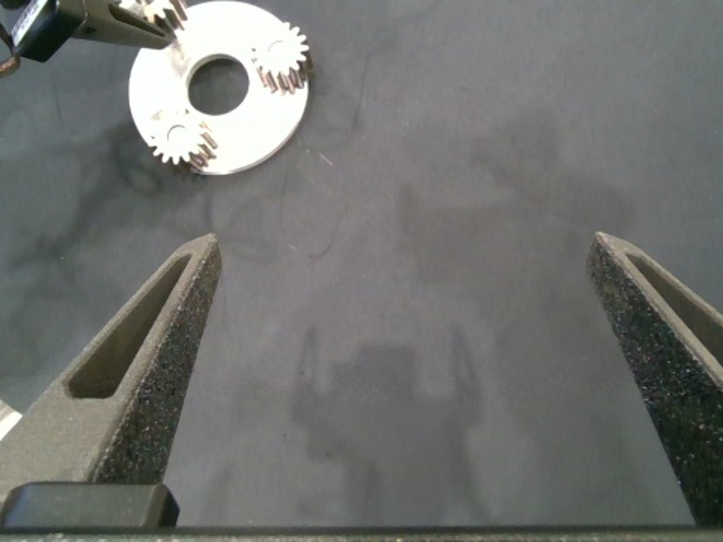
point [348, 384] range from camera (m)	0.345
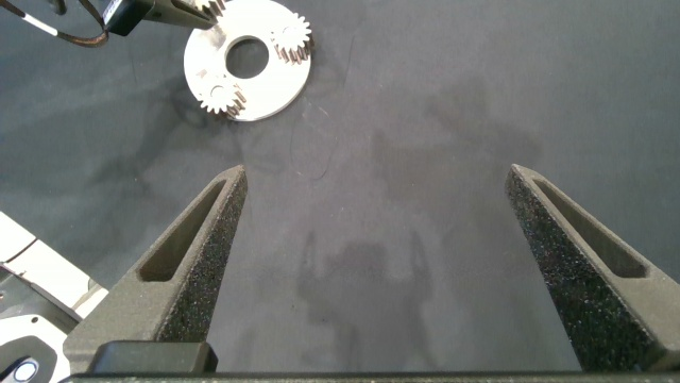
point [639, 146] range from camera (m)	0.344
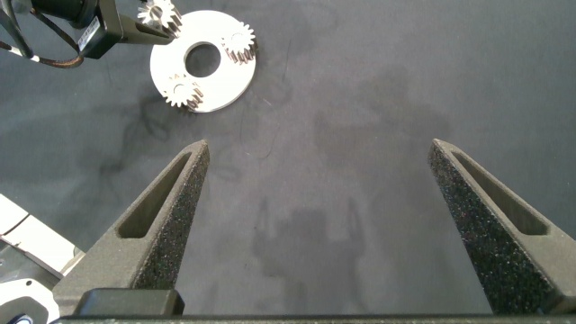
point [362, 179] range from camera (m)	0.354
